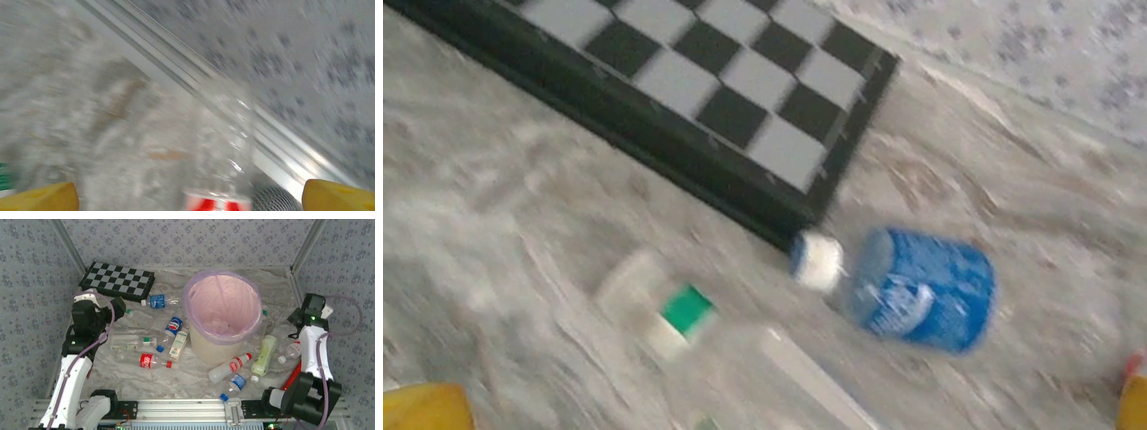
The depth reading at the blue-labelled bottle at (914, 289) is thirty-six centimetres.
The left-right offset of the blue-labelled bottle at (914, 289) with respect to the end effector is seven centimetres to the right.
